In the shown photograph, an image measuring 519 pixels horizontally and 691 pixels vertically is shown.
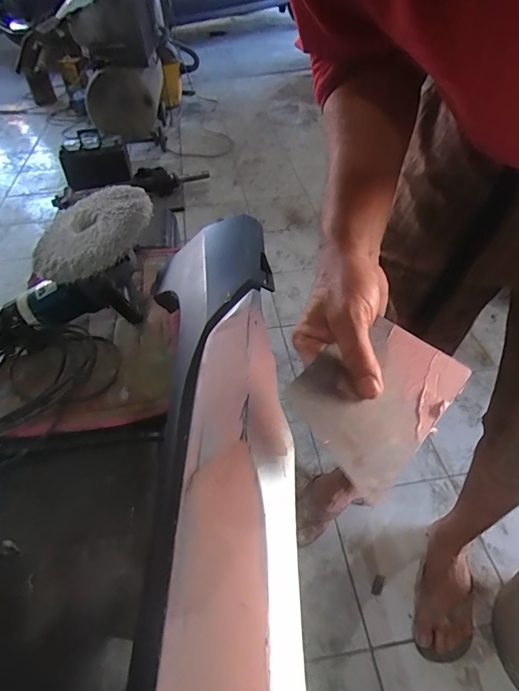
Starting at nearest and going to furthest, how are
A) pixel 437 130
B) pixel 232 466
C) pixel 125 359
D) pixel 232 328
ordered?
pixel 232 466, pixel 232 328, pixel 437 130, pixel 125 359

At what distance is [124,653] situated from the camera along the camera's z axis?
1.000 ft

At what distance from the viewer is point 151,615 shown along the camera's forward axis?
0.311 m

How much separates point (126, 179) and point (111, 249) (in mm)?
1987

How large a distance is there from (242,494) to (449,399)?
0.576 ft

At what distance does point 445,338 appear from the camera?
0.626 meters

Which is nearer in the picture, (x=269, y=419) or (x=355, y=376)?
(x=355, y=376)

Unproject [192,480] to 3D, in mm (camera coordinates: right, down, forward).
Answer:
(-52, 104, 328)

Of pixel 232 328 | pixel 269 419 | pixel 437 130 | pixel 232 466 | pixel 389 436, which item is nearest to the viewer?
pixel 389 436

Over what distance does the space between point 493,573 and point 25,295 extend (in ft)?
3.662

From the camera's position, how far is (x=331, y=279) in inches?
12.84

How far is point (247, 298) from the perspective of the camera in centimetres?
48.5

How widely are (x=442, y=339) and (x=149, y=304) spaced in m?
0.571

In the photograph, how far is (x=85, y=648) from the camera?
1.020 feet

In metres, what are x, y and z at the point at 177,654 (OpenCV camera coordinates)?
(-0.050, 0.188, 0.258)

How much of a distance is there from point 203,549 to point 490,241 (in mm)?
450

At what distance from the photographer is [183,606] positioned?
0.276 metres

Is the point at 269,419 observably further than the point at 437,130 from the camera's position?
No

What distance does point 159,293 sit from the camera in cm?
63.2

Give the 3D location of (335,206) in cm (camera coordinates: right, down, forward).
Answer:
(6.3, -11.5, 35.0)

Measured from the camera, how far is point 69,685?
29.6 centimetres

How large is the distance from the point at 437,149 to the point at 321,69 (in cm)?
20.7

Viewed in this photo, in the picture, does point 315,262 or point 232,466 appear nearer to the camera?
point 232,466
